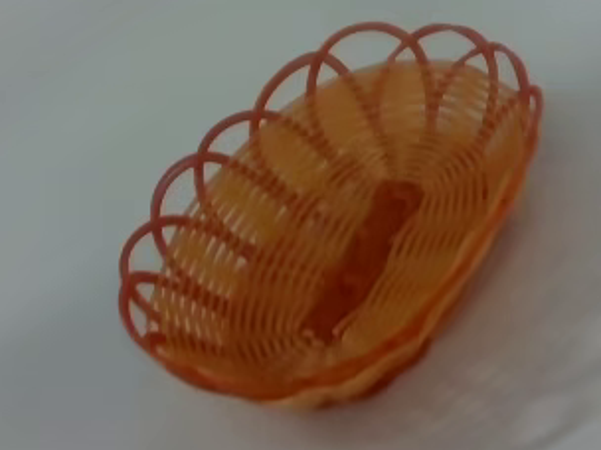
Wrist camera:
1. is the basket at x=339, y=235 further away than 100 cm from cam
No.
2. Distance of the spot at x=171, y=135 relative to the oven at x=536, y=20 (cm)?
I can't answer that: there isn't an oven in the photo.
